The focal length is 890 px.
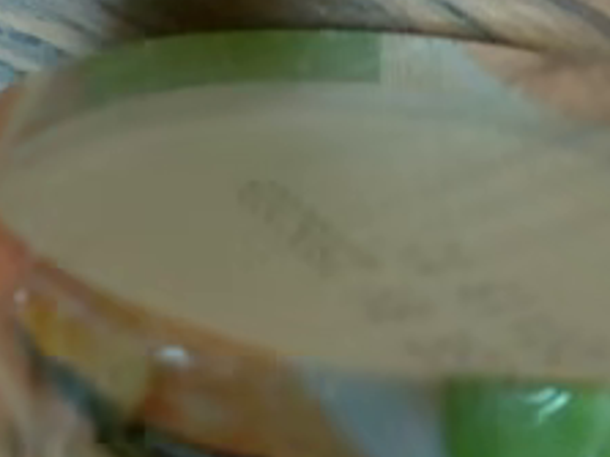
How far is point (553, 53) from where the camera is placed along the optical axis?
4.27 inches

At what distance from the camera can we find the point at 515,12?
0.106m

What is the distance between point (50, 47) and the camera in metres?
0.105

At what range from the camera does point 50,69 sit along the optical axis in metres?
0.102
